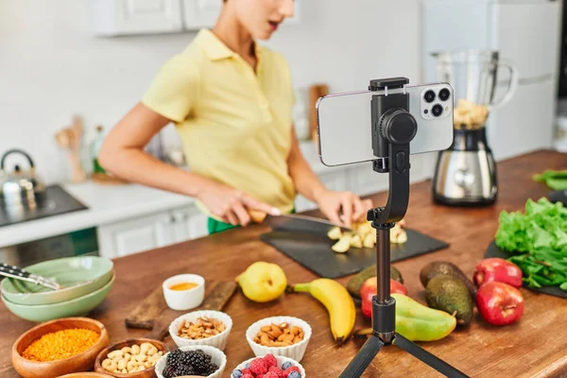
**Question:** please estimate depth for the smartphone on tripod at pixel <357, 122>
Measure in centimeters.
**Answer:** 124 cm

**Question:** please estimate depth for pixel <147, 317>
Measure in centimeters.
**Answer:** 150 cm

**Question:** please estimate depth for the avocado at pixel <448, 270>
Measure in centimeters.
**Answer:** 152 cm

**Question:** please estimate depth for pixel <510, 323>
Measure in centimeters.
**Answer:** 145 cm

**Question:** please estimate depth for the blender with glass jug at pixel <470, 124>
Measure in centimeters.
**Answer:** 194 cm

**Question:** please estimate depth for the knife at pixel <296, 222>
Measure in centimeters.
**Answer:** 186 cm

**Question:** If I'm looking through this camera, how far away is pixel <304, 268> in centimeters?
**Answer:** 169 cm

